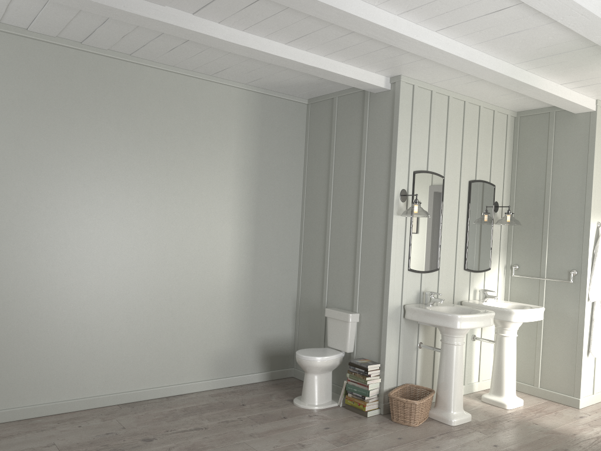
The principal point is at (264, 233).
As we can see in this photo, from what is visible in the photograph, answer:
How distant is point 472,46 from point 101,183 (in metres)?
2.86

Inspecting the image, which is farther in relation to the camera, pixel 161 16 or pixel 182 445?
pixel 182 445

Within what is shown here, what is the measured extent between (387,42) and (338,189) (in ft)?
5.62

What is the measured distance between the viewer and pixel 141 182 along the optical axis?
4.21 meters

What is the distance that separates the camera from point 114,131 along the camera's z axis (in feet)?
13.3

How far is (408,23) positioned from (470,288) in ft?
8.96

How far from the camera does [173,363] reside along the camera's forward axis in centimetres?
444

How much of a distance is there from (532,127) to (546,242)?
45.3 inches

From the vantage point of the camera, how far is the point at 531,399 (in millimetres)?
4899

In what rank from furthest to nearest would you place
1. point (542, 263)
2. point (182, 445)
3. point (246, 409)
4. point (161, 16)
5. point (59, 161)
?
point (542, 263) → point (246, 409) → point (59, 161) → point (182, 445) → point (161, 16)

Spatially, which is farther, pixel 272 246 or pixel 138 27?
pixel 272 246

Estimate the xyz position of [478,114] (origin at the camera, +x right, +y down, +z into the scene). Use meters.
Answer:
(2.02, -1.13, 4.89)

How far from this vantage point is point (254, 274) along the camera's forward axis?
489 centimetres

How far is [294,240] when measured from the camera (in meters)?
5.16

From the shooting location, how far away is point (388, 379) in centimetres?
428

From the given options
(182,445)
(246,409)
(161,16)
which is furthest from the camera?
(246,409)

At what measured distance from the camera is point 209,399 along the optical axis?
14.5ft

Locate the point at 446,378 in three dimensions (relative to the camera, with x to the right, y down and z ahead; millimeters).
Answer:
(1467, 1167, 4181)

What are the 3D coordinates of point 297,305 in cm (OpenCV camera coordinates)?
(33, 72, 520)

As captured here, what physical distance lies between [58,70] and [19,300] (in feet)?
5.56

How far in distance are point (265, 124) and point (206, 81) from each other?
0.70 meters

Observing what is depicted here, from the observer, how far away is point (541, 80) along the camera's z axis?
4083 millimetres

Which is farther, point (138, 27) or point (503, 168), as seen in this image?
point (503, 168)
